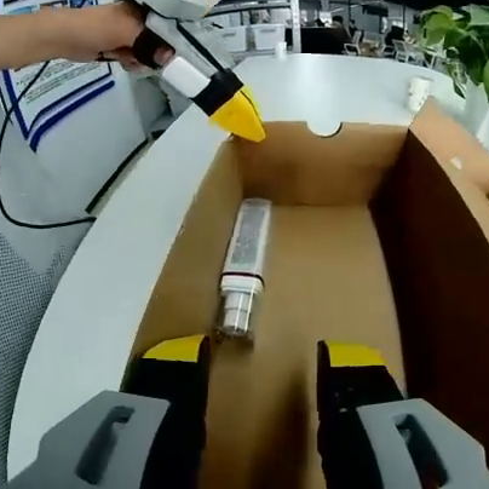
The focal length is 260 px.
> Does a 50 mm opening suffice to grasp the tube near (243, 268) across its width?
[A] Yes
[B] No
A
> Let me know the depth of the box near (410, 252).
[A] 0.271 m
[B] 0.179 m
B
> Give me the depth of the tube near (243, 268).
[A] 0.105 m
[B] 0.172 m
B
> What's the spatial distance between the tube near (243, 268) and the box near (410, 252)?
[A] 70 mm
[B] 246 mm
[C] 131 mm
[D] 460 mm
C
